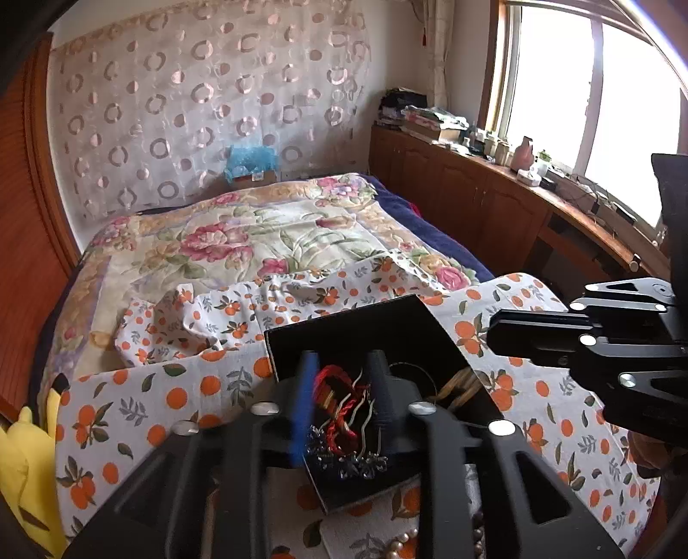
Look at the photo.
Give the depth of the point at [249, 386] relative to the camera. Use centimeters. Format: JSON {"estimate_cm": 20.4}
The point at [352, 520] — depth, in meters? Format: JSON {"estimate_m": 0.133}
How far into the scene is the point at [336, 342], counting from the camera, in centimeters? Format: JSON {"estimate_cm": 20.5}
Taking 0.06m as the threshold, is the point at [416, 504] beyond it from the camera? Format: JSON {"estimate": true}
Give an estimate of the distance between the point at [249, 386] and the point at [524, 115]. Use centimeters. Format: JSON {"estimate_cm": 213.5}
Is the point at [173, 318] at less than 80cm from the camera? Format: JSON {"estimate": true}
